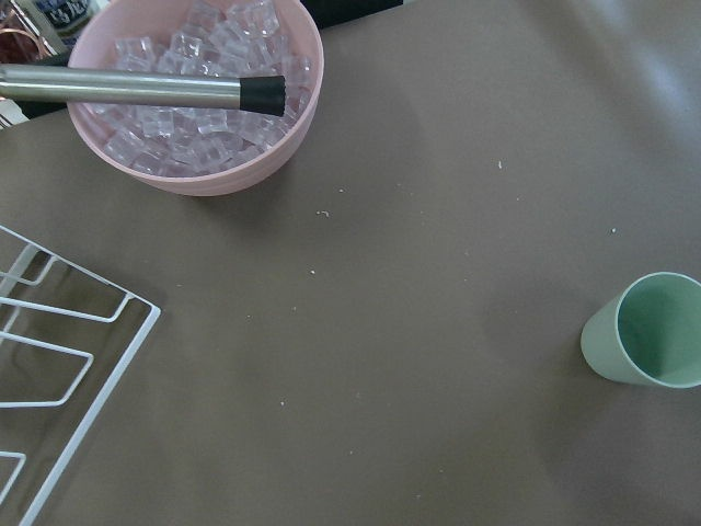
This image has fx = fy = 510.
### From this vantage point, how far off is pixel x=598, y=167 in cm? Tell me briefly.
Depth: 46.2cm.

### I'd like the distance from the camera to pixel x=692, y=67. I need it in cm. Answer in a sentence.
It's 49.3cm away.

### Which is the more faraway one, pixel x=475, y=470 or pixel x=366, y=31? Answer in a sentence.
That's pixel x=366, y=31.

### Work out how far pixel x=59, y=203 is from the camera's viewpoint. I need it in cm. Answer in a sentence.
That's 45.9cm.

